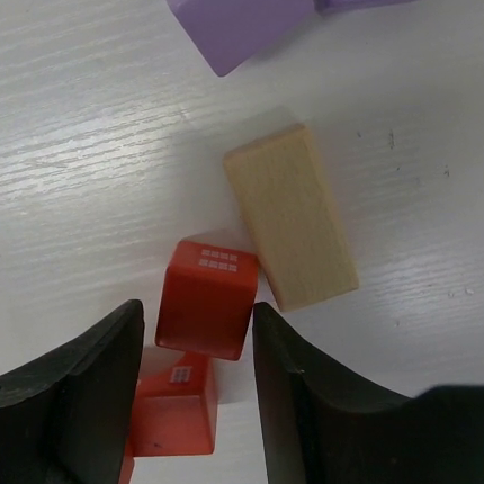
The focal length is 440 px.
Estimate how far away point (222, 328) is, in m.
0.143
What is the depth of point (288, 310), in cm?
15.6
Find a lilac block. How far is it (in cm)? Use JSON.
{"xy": [230, 21], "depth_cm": 10.5}
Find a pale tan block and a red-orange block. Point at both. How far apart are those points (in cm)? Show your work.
Pale tan block: at (275, 173), depth ≈ 14.1 cm
Red-orange block: at (212, 280), depth ≈ 13.9 cm
Offset in the image plane ≈ 3.9 cm
Depth offset = 14.1 − 13.9 = 0.2 cm
Straight-line distance = √(offset in the image plane² + depth offset²) = √(3.9² + 0.2²) = 3.9 cm
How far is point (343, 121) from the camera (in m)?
0.148
